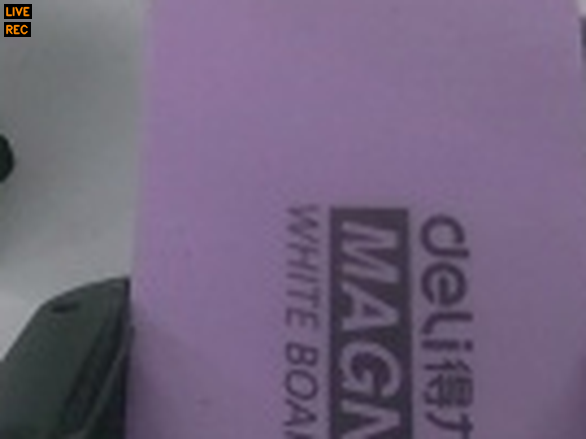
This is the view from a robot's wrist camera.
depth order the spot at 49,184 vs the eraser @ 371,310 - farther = spot at 49,184
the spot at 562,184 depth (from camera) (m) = 0.087
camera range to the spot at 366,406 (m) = 0.079
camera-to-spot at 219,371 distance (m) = 0.081
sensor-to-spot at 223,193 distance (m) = 0.086
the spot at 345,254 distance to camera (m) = 0.084
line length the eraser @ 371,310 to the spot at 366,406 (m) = 0.008
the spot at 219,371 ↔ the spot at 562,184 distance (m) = 0.035
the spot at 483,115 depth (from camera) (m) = 0.089
